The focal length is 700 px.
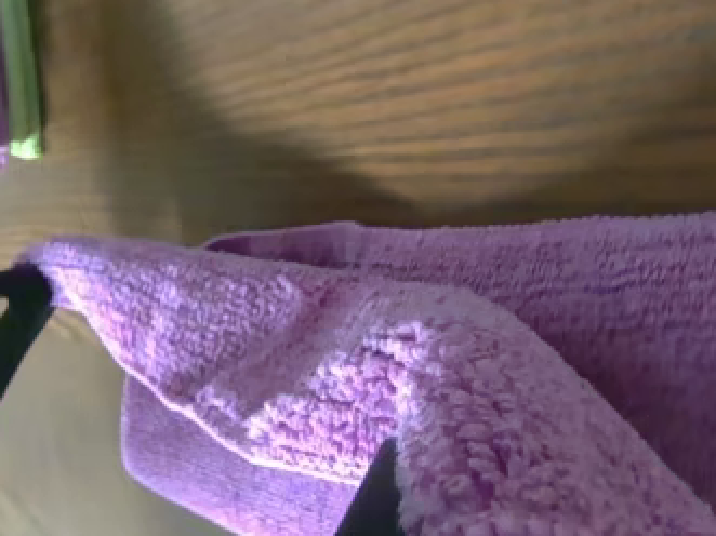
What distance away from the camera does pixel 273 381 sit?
18.5cm

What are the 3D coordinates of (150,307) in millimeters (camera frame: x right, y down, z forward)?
(-63, 12, 223)

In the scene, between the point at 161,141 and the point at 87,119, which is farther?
the point at 87,119

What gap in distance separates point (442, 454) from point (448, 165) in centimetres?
12.2

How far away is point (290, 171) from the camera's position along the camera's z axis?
25.3 cm

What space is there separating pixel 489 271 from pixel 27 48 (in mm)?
372

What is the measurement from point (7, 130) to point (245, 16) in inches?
9.49

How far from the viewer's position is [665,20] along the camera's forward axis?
13.8cm

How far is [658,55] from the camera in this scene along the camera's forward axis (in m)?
0.140

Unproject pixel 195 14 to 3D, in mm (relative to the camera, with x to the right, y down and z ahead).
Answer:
(-65, -103, 285)

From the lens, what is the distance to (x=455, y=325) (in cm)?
13.8

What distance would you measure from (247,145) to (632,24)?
0.164 metres

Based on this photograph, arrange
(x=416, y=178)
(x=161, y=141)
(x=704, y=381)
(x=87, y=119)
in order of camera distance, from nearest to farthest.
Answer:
1. (x=704, y=381)
2. (x=416, y=178)
3. (x=161, y=141)
4. (x=87, y=119)

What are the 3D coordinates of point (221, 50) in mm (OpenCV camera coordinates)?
(-53, -85, 276)

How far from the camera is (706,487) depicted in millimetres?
140

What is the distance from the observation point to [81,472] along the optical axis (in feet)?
1.748

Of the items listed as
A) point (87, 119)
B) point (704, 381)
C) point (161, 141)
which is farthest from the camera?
point (87, 119)

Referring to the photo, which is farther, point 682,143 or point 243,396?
point 243,396

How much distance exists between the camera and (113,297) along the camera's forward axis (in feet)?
0.767

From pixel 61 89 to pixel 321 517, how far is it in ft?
1.013

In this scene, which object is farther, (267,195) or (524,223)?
(267,195)

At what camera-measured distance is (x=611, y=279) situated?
0.151m

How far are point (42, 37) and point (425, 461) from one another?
0.433 m
